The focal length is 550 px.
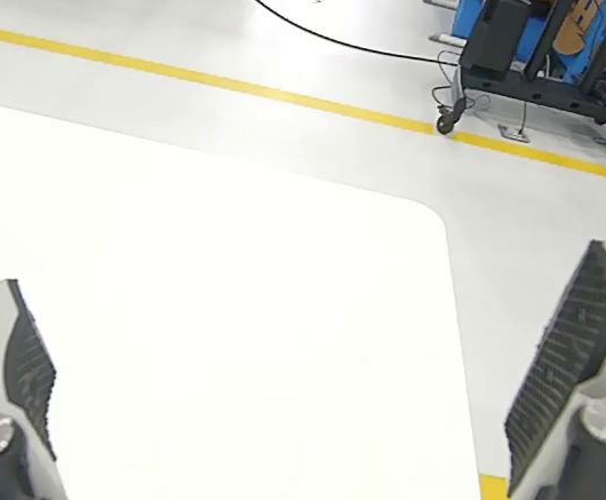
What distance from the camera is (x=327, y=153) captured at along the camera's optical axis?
1.882 meters

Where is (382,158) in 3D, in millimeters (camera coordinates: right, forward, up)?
(291, 1922, 323)

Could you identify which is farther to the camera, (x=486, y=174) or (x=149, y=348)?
(x=486, y=174)

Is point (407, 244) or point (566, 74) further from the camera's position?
point (566, 74)

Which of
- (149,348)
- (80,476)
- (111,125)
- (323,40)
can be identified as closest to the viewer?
(80,476)

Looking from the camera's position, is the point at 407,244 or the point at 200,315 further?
the point at 407,244

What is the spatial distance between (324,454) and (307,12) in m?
2.839

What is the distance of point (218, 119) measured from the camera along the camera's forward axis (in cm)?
190.0

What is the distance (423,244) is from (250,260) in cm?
15.4

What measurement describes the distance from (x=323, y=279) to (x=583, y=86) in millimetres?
2354

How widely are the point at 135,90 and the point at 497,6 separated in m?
1.394

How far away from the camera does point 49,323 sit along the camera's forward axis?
332mm

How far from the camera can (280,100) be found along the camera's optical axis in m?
2.093

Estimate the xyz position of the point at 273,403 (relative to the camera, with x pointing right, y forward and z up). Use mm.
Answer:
(-15, 330, -93)

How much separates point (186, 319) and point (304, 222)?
0.467 feet

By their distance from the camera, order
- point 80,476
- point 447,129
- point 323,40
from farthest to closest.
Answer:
point 323,40 > point 447,129 > point 80,476

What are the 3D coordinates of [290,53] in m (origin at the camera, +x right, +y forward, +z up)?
(-0.036, 2.400, 0.877)

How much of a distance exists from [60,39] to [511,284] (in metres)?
1.892

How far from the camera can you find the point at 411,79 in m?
2.467

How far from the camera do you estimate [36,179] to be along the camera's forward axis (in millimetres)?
417

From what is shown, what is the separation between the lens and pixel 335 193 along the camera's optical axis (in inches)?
19.33

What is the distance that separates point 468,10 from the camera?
2931mm

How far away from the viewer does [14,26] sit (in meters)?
2.073
